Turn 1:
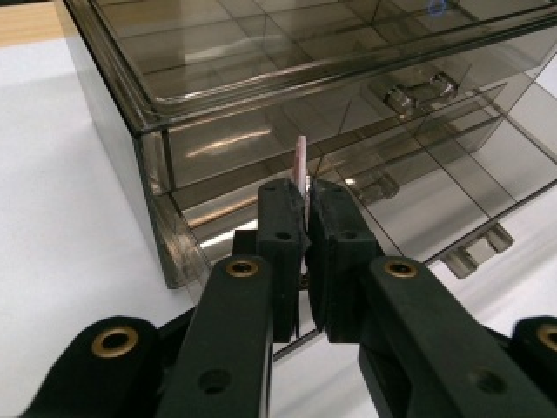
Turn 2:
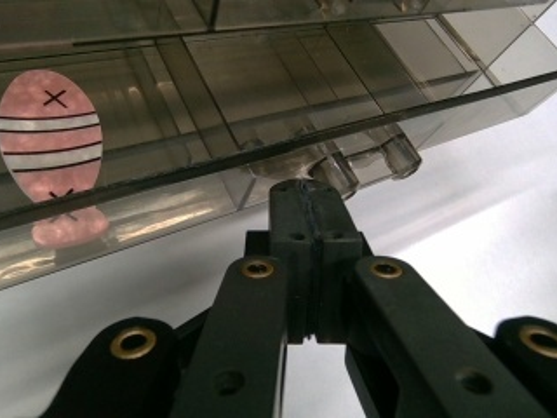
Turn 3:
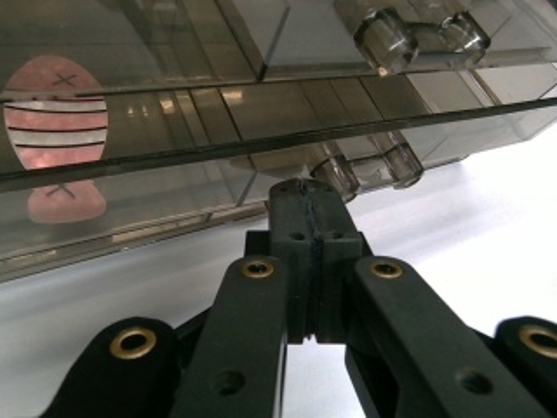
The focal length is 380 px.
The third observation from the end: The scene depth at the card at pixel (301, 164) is 4.8 inches.
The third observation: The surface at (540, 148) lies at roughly 10.1 inches from the camera.
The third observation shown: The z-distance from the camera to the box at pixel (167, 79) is 2.6 inches.
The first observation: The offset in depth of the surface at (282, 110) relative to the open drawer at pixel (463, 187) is -5.1 inches.
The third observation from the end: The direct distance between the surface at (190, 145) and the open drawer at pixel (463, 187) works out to 8.1 inches.
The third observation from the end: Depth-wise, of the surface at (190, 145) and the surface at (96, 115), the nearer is the surface at (190, 145).
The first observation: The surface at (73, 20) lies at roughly 5.1 inches from the camera.
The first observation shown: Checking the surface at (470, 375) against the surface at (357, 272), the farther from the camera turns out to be the surface at (357, 272).
